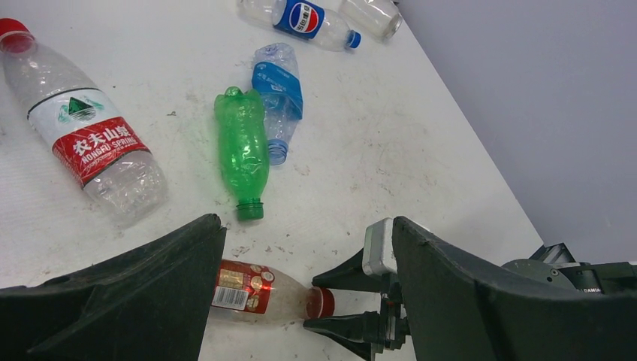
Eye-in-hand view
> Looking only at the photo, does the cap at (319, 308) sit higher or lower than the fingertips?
lower
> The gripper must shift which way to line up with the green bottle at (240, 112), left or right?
left
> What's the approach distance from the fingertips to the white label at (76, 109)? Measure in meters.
0.160 meters
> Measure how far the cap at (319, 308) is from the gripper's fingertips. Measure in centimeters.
24.1 centimeters
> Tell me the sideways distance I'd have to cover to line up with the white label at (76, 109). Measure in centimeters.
left 22.1 centimeters
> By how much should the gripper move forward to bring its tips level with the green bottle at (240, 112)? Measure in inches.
8.8 inches
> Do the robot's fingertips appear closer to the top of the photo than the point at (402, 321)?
yes
